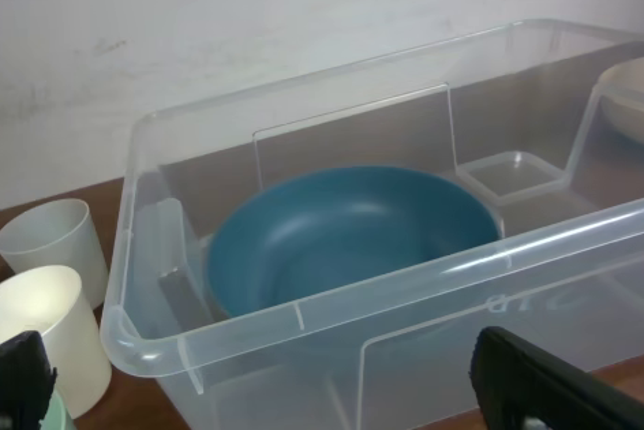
**Question:** In this image, is the container located at (470, 108) less than 300 mm from the tips of the fingers? Yes or no?
**Answer:** no

